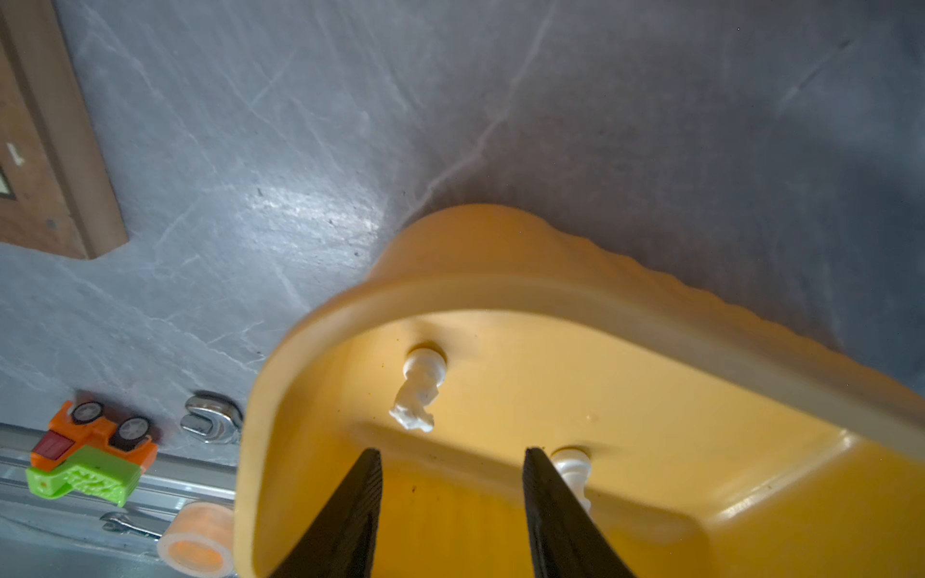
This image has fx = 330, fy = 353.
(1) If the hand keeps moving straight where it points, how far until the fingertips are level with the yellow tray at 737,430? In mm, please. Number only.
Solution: 40
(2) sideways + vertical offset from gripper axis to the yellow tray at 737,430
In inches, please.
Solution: 5.2 right; 1.4 down
